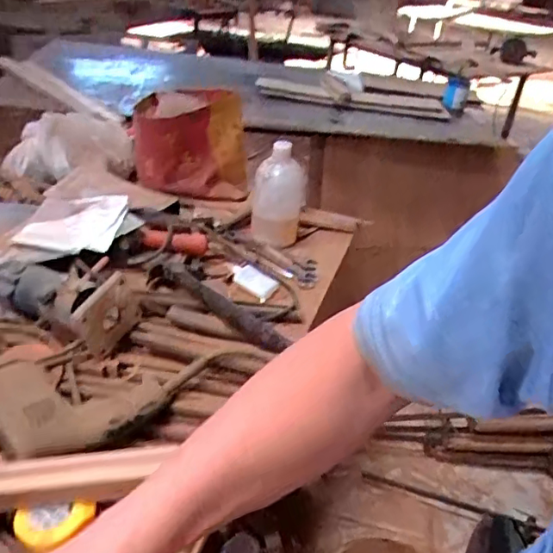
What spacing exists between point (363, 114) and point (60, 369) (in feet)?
4.303

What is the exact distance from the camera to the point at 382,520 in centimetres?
140.5

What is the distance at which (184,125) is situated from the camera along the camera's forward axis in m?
1.148

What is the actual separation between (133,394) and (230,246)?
46.0cm

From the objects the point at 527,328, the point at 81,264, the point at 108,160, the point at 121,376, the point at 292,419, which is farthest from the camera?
the point at 108,160

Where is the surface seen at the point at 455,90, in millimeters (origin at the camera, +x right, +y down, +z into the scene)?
(630, -657, 1960)

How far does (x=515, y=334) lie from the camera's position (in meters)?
0.289

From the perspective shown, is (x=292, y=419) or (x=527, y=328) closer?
(x=527, y=328)

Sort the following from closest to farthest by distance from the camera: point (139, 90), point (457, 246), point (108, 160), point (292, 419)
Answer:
point (457, 246)
point (292, 419)
point (108, 160)
point (139, 90)

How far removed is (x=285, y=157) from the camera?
1066 mm

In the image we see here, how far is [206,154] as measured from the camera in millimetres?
1208

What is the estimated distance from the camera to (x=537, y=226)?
26.3cm

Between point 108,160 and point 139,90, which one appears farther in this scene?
point 139,90

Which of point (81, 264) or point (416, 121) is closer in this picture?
point (81, 264)

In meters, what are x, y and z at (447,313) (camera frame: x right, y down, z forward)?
(0.098, 0.021, 0.318)

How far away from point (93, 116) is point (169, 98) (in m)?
0.198

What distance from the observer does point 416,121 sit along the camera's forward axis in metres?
1.806

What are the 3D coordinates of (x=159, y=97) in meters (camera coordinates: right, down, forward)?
(-0.253, -0.387, 1.206)

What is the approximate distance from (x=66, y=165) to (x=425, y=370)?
3.315 feet

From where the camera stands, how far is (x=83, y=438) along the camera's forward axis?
0.600 meters

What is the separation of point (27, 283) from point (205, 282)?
0.296 metres

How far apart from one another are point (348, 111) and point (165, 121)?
0.831m

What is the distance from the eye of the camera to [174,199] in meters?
1.159
